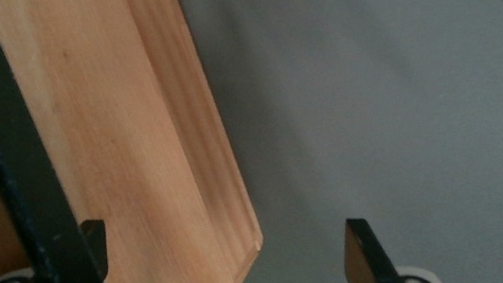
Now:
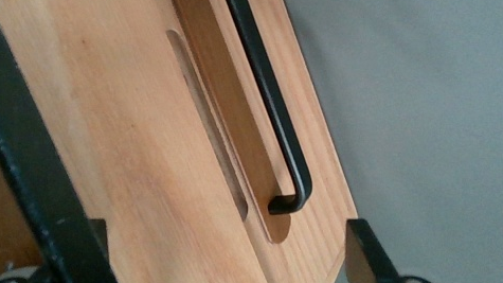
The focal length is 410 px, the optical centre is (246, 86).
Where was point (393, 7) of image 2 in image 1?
[284, 51]
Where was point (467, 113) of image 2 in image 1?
[347, 145]
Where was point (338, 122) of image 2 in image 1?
[242, 150]
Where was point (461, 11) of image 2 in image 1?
[338, 56]
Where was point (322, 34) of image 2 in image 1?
[226, 71]
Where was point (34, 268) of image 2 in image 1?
on the gripper
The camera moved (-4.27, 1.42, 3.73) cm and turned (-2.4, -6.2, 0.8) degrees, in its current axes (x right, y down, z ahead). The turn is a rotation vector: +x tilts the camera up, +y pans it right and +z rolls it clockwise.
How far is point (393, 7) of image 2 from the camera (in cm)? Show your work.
Same point in image 1: (284, 51)
Lens distortion: small
Without the rotation = (284, 51) rotated by (2.4, 6.2, -0.8) degrees = (329, 32)
Parallax in x = 329 - 393 = -64 px
Pixels from centre = 329 - 246 = 83 px
Depth = (focal length * move right - pixels from centre * move ahead) / parallax = (410 * (-4.27) - 83 * 3.73) / (-64) = (-1750.7 - 309.59) / (-64) = -2060.29 / (-64) = 32.2 cm
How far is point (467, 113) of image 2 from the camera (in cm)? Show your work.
Same point in image 1: (347, 145)
Lens distortion: small
Without the rotation = (347, 145) rotated by (2.4, 6.2, -0.8) degrees = (396, 127)
Parallax in x = 396 - 467 = -71 px
Pixels from centre = 396 - 246 = 150 px
Depth = (focal length * move right - pixels from centre * move ahead) / parallax = (410 * (-4.27) - 150 * 3.73) / (-71) = (-1750.7 - 559.5) / (-71) = -2310.2 / (-71) = 32.5 cm
